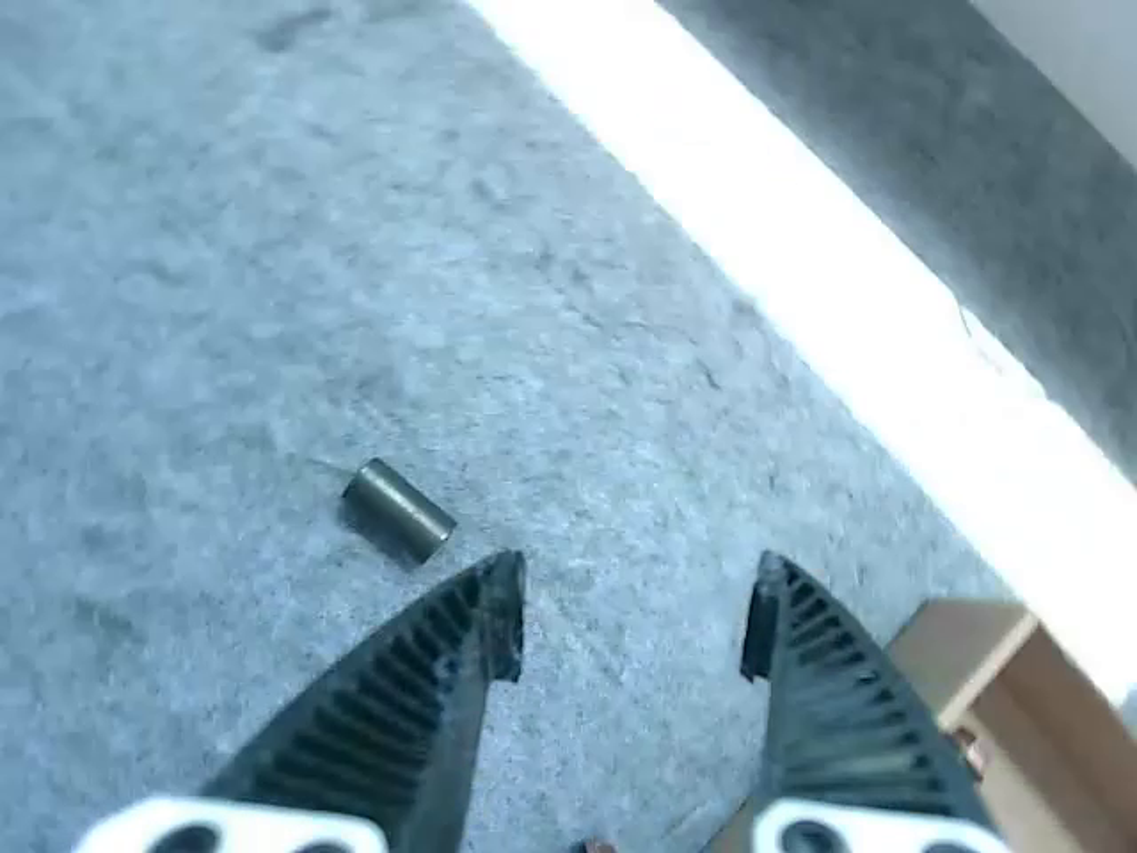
Can you estimate how wide the sleeve near x=400, y=509 actually is?
A. 2.6 cm
B. 1.5 cm
Answer:
B
Estimate the actual length of the sleeve near x=400, y=509.
A. 5.0 cm
B. 3.5 cm
Answer:
B
